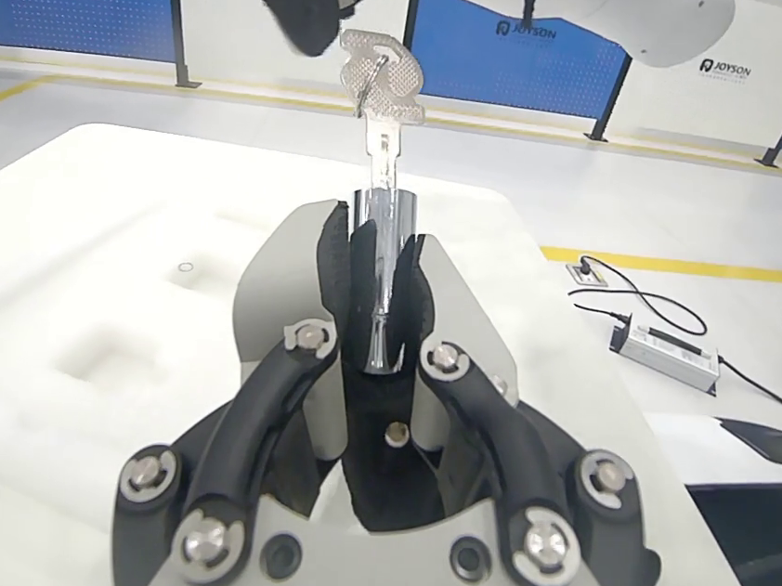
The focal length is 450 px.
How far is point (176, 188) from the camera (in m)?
0.414
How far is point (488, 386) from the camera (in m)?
0.083
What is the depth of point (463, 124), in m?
3.078
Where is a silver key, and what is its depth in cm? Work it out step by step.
Position in the image: (382, 78)
Opposite edges: (380, 33), (385, 187)
Size in the image = sqrt((385 - 380)^2 + (187 - 33)^2) = 154 px
Physical size ≈ 4.6 cm
Depth = focal length * physical size / size in the image = 450 * 4.6 / 154 = 13.4 cm
